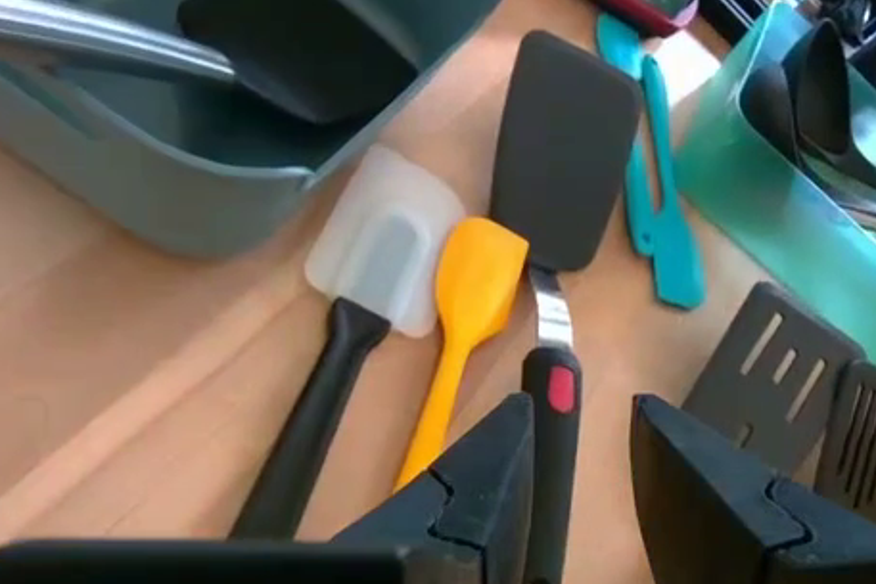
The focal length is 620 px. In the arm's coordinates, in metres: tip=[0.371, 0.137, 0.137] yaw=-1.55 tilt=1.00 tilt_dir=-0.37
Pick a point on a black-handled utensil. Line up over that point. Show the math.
Black-handled utensil: pixel (278, 496)
Going straight down, the gripper lands at: (343, 552)
Offset right in the image ≈ -0.026 m
Offset up in the image ≈ 0.015 m
Image right, in the arm's axes = (cos(yaw), sin(yaw)) = (cos(-1.55), sin(-1.55)) = (0.021, -1.000)
Image up, in the arm's axes = (-sin(yaw), cos(yaw)) = (1.000, 0.021)
Move = offset right × image right + offset up × image up = -0.026 × (0.021, -1.000) + 0.015 × (1.000, 0.021) = (0.014, 0.026) m
Goal = tip + move = (0.371, 0.137) + (0.014, 0.026) = (0.385, 0.163) m
Distance to move = √(0.014² + 0.026²) = 0.030 m
Already lined up (within 0.02 m)? 0.030 ≥ 0.02, so no
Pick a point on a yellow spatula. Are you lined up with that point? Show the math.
Yellow spatula: pixel (484, 249)
Going straight down, the gripper lands at: (343, 552)
Offset right in the image ≈ 0.041 m
Offset up in the image ≈ 0.135 m
Image right, in the arm's axes = (cos(yaw), sin(yaw)) = (cos(-1.55), sin(-1.55)) = (0.021, -1.000)
Image up, in the arm's axes = (-sin(yaw), cos(yaw)) = (1.000, 0.021)
Move = offset right × image right + offset up × image up = 0.041 × (0.021, -1.000) + 0.135 × (1.000, 0.021) = (0.136, -0.038) m
Goal = tip + move = (0.371, 0.137) + (0.136, -0.038) = (0.507, 0.099) m
Distance to move = √(0.136² + (-0.038)²) = 0.141 m
Lined up (within 0.02 m)? 0.141 ≥ 0.02, so no
